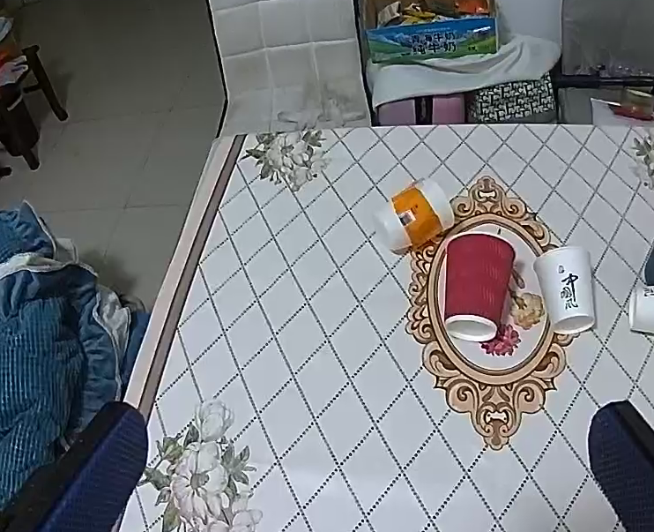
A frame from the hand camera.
**From where the camera stands, is pixel (560, 471) or pixel (311, 197) closer?
1: pixel (311, 197) 2: pixel (560, 471)**
2

**So which is further, pixel (120, 354) or pixel (494, 390)?
1: pixel (494, 390) 2: pixel (120, 354)**
2

**What's the camera's distance to pixel (563, 52)?
1: 25.2 inches 2: 121.5 inches 3: 266.6 inches 4: 55.4 inches**
4

**Which is nearer to us in this shot, pixel (477, 258) or pixel (109, 8)?
1: pixel (477, 258) 2: pixel (109, 8)**
1

**how far is it pixel (311, 197) to pixel (120, 354)
1: 13.8 inches 2: 25.0 inches 3: 45.2 inches 4: 81.8 inches**
2

